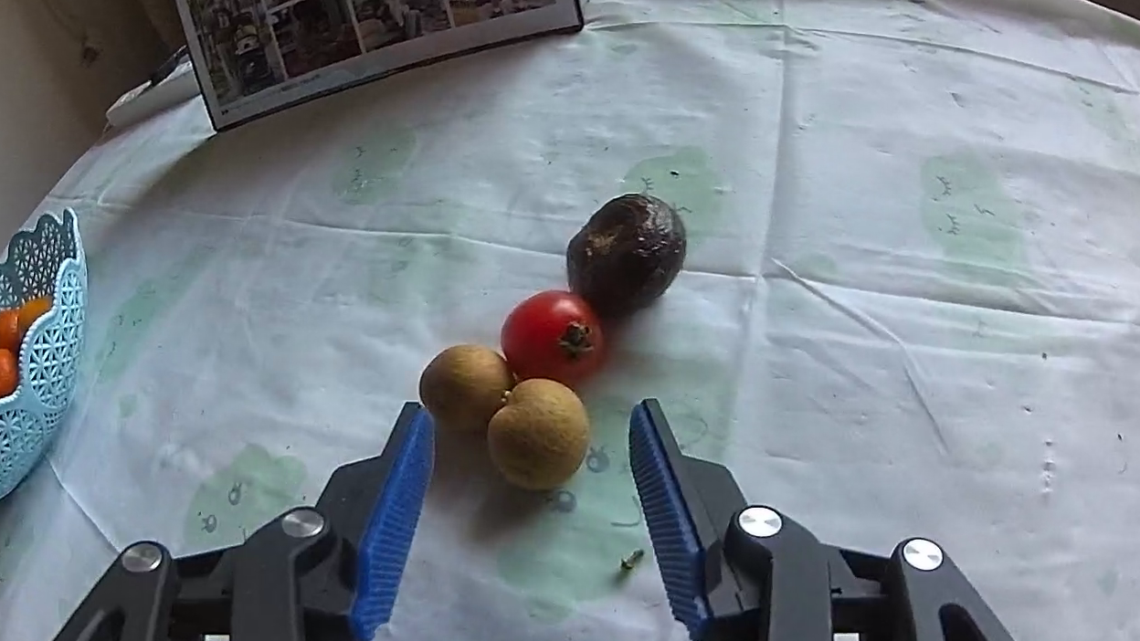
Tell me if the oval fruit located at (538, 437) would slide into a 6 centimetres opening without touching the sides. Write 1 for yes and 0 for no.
1
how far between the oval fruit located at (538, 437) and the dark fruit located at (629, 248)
6 centimetres.
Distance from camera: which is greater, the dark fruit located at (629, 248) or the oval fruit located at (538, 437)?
The dark fruit.
